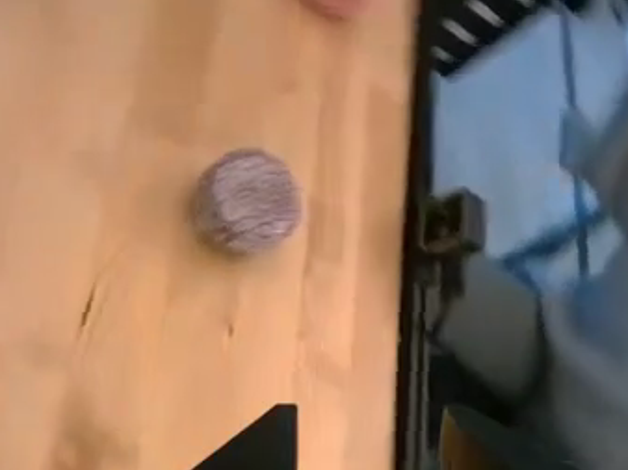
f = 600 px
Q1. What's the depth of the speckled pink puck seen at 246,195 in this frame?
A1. ~36.6 cm.

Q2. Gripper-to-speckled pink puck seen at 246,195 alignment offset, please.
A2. Left: 5.1 cm / up: 0.4 cm.

